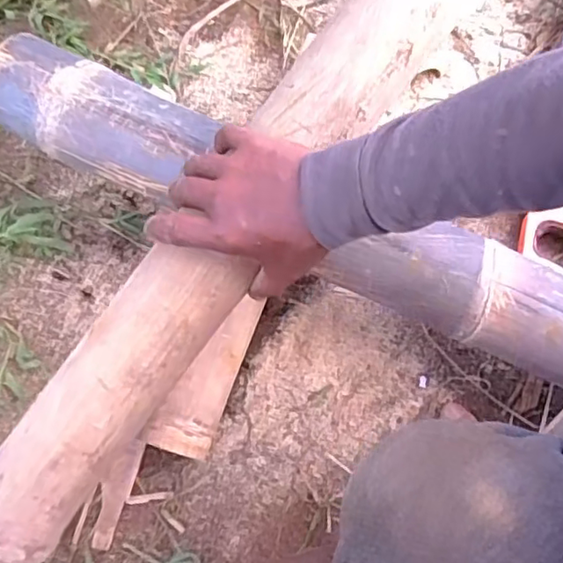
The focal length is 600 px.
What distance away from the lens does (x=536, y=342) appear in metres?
0.522

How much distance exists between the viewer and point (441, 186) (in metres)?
0.349

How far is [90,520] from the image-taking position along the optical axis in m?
0.619

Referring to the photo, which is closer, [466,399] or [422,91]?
[466,399]

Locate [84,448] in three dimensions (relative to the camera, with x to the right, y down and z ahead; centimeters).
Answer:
(-15.1, 12.9, 49.0)

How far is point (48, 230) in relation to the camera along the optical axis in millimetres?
703

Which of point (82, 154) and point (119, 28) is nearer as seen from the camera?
point (82, 154)

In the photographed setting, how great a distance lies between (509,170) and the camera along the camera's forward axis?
1.066 ft

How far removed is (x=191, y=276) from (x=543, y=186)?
26.3 centimetres

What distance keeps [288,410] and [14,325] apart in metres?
0.307

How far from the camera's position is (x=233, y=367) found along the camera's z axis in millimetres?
597

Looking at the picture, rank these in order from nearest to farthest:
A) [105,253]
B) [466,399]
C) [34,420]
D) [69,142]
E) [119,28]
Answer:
[34,420] → [69,142] → [466,399] → [105,253] → [119,28]

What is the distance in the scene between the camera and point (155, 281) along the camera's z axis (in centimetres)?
47.3

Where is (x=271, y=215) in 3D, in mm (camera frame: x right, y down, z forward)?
(-6, -47, 422)

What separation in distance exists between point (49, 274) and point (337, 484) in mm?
386

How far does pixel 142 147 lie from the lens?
0.554 metres

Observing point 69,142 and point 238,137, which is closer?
point 238,137

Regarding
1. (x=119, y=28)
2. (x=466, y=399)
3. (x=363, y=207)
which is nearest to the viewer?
(x=363, y=207)

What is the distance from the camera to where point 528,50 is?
76.3 centimetres

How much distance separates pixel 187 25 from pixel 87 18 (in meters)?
0.125

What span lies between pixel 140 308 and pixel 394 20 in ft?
0.961

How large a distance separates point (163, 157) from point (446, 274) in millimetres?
274

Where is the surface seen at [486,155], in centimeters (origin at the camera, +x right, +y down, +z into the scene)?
(11.7, -7.2, 32.9)
